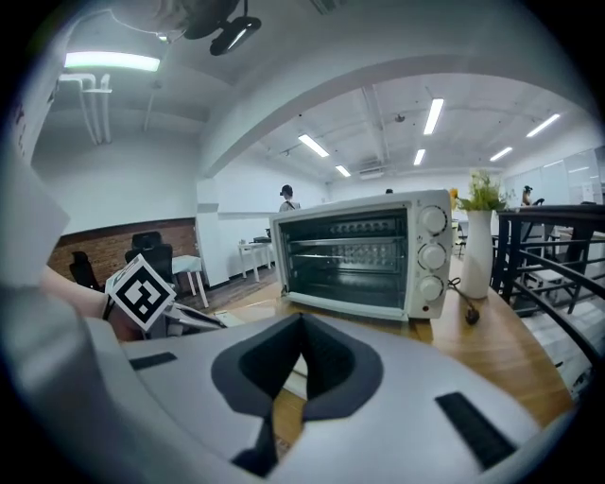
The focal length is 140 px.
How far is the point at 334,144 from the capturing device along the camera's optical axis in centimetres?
368.9

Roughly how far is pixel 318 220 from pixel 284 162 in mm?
4448

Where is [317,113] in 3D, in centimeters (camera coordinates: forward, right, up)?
(241.1, 26.5, 274.5)

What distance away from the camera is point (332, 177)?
577.8 centimetres

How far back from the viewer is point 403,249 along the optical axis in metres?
0.262

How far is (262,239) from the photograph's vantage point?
300.2 centimetres

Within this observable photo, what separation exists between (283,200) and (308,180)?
1.606 metres

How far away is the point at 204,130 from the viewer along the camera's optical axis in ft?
6.283

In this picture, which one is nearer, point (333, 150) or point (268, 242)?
point (268, 242)

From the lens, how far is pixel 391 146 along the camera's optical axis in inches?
146.25

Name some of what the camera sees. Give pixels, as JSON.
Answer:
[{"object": "white vase", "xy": [480, 254]}, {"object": "oven", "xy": [360, 250]}]

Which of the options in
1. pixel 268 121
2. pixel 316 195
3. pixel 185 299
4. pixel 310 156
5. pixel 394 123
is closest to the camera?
pixel 268 121

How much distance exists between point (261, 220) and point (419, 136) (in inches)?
204.15

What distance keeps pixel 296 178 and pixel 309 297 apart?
185.23 inches

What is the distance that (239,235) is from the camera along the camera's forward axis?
3.107 m

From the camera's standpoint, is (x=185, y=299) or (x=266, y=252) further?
(x=266, y=252)

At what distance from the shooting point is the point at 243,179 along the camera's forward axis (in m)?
3.038

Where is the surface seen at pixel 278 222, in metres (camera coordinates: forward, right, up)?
(0.389, -0.073, 0.056)
